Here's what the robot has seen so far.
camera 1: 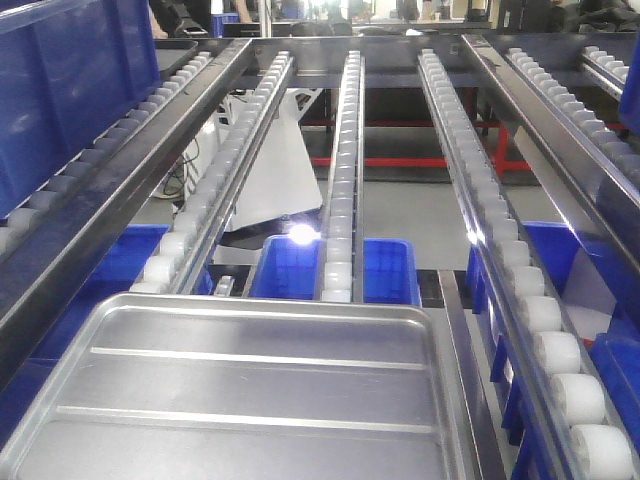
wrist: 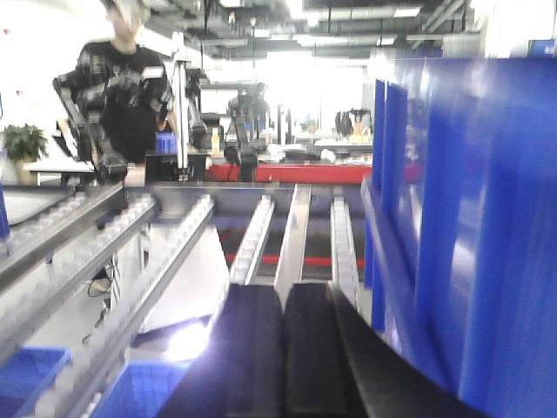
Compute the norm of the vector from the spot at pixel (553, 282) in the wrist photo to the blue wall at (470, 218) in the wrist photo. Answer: 66 millimetres.
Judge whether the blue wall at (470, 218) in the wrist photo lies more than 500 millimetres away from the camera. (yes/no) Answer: No.
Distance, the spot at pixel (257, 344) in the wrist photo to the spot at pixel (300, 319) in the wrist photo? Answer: 14 millimetres.
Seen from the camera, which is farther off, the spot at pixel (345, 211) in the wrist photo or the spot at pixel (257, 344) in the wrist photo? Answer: The spot at pixel (345, 211) in the wrist photo.
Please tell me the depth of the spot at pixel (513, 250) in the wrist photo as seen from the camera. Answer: 179 millimetres.
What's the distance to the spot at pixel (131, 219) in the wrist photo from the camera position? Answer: 921 millimetres.
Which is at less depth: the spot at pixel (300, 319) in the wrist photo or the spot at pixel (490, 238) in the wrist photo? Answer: The spot at pixel (300, 319) in the wrist photo.
